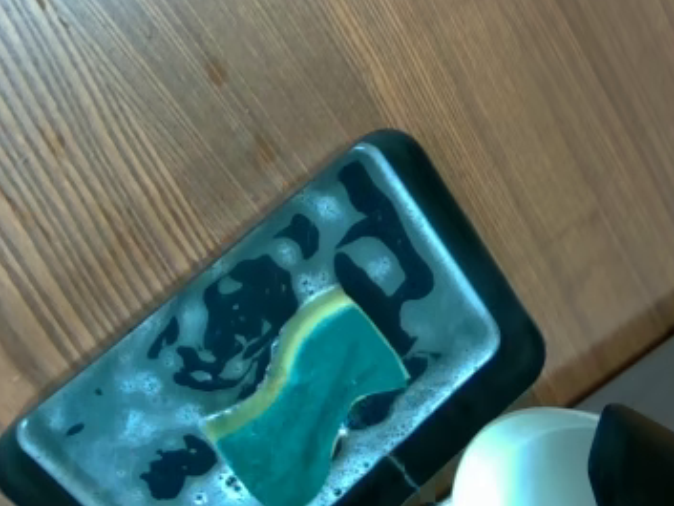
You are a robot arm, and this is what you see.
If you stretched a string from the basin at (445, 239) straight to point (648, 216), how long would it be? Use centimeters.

16 cm.

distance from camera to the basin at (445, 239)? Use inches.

15 in.

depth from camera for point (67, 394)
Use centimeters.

33 cm.

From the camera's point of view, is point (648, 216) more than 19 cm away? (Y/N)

Y.

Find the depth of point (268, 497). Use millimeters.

378 mm.

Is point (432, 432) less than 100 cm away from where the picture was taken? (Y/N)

Y.

